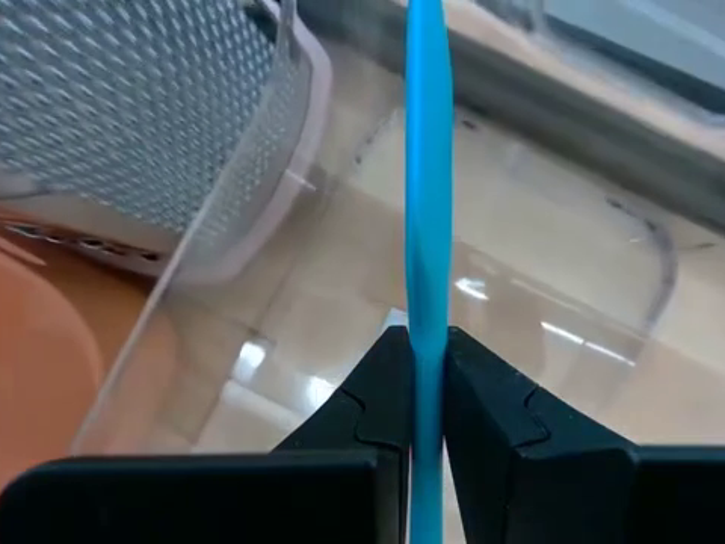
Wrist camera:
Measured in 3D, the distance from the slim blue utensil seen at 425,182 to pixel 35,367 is two hundred nine millimetres.
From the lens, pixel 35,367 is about two hundred twenty-three millimetres away.
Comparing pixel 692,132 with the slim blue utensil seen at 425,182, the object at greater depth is pixel 692,132.
